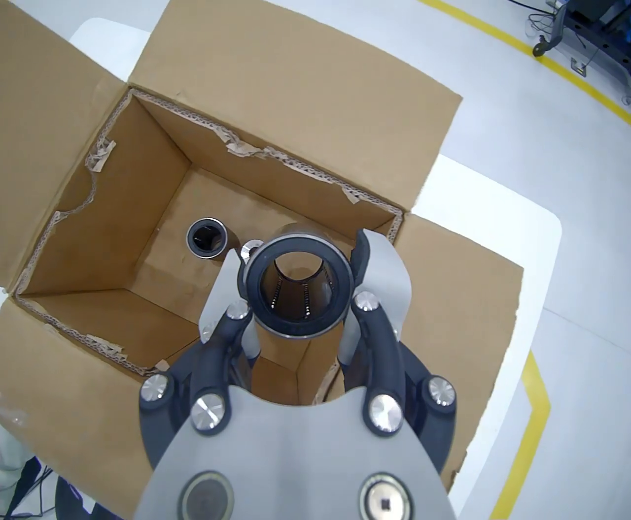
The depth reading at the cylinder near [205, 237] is 0.303m.
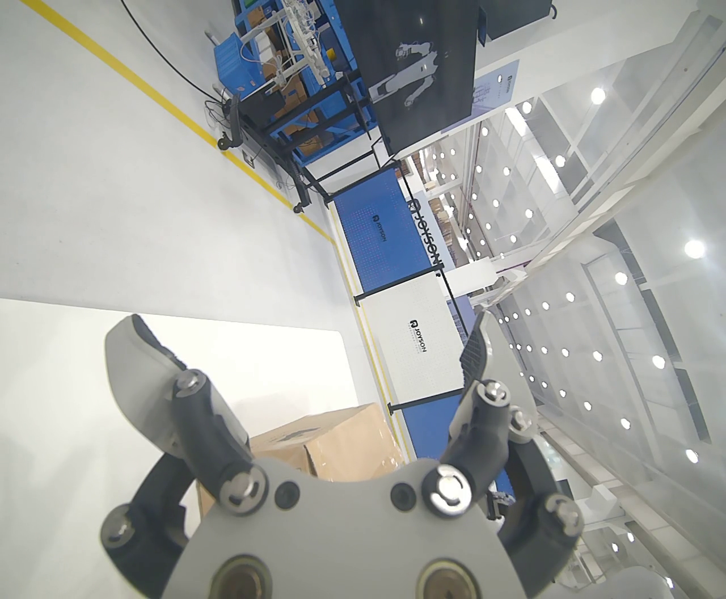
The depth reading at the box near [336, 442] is 0.340m.
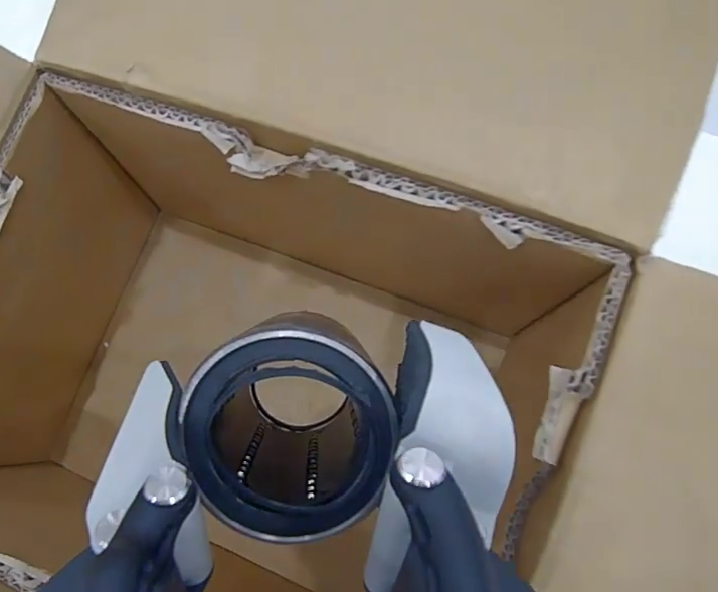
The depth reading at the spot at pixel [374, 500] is 0.094m.
